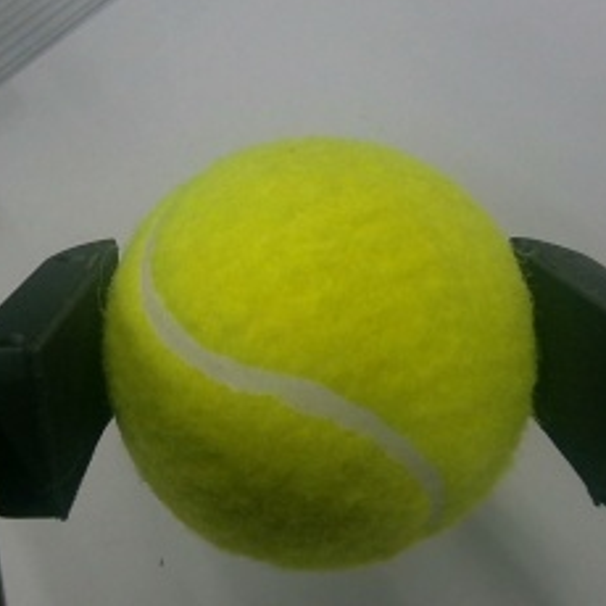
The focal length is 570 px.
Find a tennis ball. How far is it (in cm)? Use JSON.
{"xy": [320, 335], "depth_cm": 7.0}
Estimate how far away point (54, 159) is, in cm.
24.5
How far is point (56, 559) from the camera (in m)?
0.169
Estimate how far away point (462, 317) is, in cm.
7.5
